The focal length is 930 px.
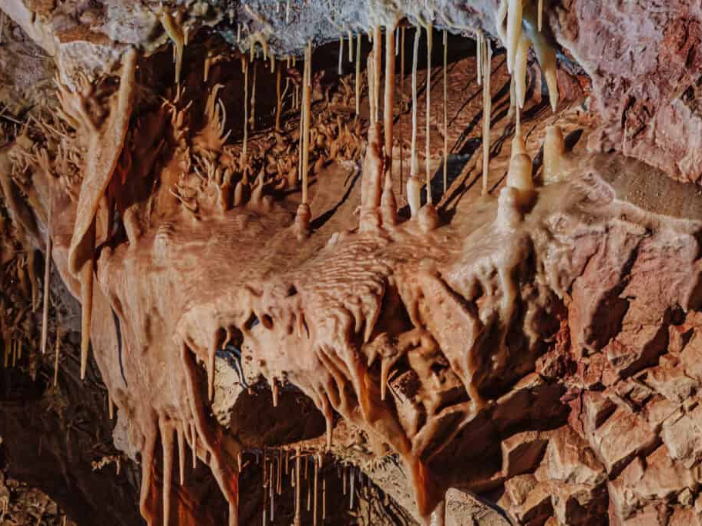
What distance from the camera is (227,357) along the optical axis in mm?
5568

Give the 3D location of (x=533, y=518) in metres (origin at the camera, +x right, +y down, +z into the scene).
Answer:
(1.11, 1.56, 5.68)

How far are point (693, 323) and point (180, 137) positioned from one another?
337cm

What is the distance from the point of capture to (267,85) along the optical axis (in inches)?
263

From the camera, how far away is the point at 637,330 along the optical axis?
474 centimetres

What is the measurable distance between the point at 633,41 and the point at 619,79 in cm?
18

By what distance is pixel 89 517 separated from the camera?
27.6ft

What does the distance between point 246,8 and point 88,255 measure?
6.22 ft

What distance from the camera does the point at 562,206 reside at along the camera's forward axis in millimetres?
4441

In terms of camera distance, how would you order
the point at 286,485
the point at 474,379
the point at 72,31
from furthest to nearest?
the point at 286,485 > the point at 72,31 > the point at 474,379

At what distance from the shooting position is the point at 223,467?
6.00 meters

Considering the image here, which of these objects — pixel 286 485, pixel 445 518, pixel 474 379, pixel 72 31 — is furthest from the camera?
pixel 286 485

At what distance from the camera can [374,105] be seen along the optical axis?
5.48m

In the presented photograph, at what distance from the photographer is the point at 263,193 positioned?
19.6ft

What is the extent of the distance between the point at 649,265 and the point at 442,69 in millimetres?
3135

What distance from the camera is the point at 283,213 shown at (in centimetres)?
582

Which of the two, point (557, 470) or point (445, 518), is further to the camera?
point (445, 518)

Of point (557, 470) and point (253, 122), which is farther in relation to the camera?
point (253, 122)

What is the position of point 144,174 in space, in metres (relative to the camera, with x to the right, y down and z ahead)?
(-1.36, -0.58, 6.10)

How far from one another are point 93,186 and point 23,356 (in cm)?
284

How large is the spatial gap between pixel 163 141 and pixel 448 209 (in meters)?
2.11

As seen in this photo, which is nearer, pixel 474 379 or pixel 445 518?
pixel 474 379

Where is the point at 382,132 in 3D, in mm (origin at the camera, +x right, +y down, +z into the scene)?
(195, -809, 5734)
